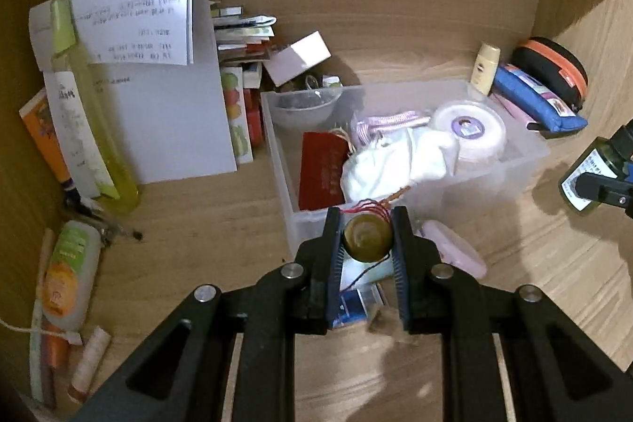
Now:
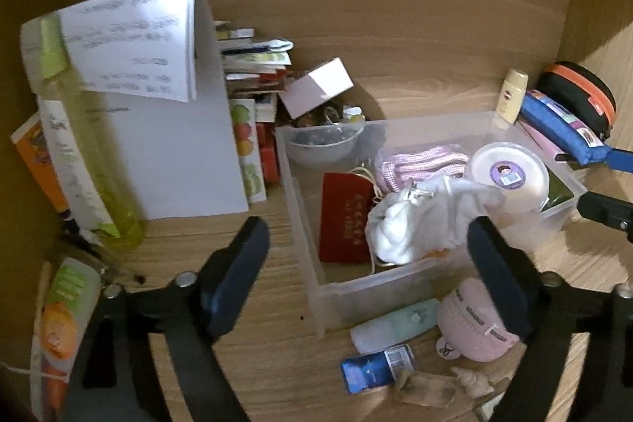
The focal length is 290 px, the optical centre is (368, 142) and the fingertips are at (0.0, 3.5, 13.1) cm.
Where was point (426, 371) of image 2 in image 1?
[394, 306]
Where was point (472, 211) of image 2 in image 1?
[430, 153]
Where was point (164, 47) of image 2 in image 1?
[167, 19]
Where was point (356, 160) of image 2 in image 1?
[335, 123]
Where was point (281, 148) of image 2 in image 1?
[266, 110]
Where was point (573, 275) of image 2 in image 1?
[543, 230]
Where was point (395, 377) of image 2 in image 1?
[367, 311]
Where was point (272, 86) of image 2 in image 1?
[257, 56]
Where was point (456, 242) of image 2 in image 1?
[417, 180]
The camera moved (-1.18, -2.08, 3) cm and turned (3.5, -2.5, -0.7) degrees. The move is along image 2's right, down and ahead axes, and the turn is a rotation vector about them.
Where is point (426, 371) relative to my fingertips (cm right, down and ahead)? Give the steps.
In image 1: (394, 306)
Lens distortion: too large to triangulate
Depth: about 15.1 cm
Right of the camera: about 4.0 cm
Down from the camera: about 15.8 cm
From the fingertips = (right, down, depth) - fingertips = (4.0, 15.8, 15.1) - (0.0, 3.5, 13.1) = (4.0, 12.3, 2.0) cm
Between the fingers? no
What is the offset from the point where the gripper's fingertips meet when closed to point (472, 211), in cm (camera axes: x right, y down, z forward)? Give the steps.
In image 1: (430, 153)
Lens distortion: too large to triangulate
Depth: about 16.0 cm
Right of the camera: about 6.2 cm
Down from the camera: about 4.1 cm
From the fingertips = (right, down, depth) - fingertips = (6.2, 4.1, 16.0) - (0.0, 3.5, 13.1) = (6.2, 0.6, 2.9) cm
Between the fingers? no
